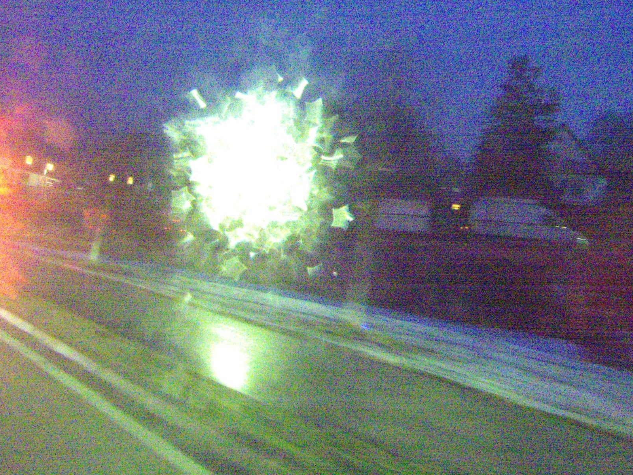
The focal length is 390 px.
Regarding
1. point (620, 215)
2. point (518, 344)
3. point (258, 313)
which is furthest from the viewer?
point (620, 215)

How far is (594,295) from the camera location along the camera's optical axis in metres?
14.4

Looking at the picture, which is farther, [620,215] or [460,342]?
[620,215]

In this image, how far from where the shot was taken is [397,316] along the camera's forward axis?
564 inches

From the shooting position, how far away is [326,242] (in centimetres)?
2141

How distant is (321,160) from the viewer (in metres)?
9.24

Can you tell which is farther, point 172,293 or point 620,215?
point 620,215

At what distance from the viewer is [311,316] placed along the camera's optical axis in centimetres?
1034

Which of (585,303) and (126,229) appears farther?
(126,229)

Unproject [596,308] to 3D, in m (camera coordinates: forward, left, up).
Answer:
(14.55, -10.22, -2.49)

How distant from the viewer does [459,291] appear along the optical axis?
19.1 metres

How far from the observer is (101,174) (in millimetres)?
13904

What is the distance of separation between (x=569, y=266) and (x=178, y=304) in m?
16.7

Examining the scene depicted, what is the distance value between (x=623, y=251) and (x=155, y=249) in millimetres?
24398

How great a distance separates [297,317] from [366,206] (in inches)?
135

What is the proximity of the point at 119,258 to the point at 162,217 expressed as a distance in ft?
14.3

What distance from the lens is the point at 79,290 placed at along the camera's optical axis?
311 inches

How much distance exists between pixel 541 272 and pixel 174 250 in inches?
789

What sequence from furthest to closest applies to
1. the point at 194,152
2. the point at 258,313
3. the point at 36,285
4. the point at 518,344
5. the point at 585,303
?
the point at 194,152, the point at 585,303, the point at 518,344, the point at 258,313, the point at 36,285

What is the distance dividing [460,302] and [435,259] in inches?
90.6

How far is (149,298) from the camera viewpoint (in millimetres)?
8224

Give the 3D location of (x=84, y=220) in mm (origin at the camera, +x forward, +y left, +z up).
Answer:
(26370, 15930, 1115)

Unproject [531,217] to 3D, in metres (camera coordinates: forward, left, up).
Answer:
(21.96, -11.84, 1.02)
